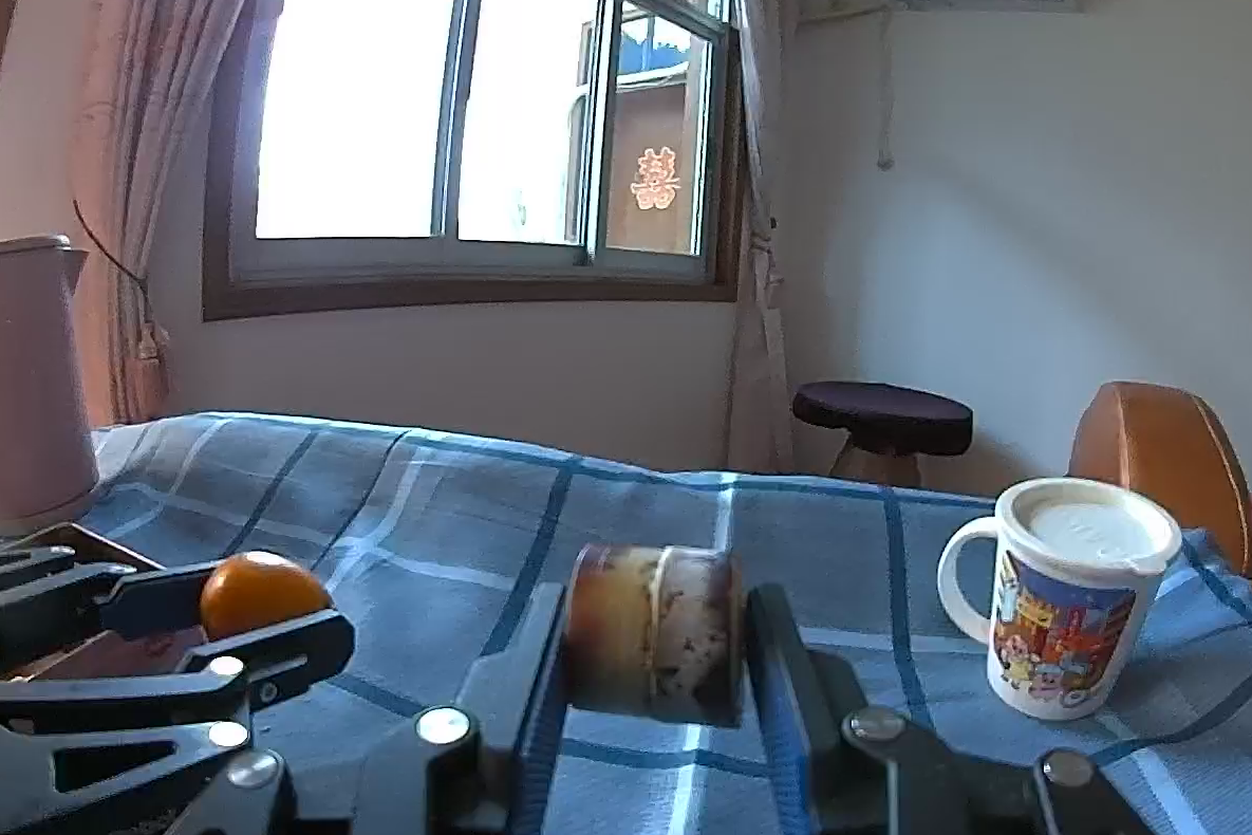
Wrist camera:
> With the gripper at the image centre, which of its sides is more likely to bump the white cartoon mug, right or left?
Right
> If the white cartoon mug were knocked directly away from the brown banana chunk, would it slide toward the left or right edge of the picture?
Right
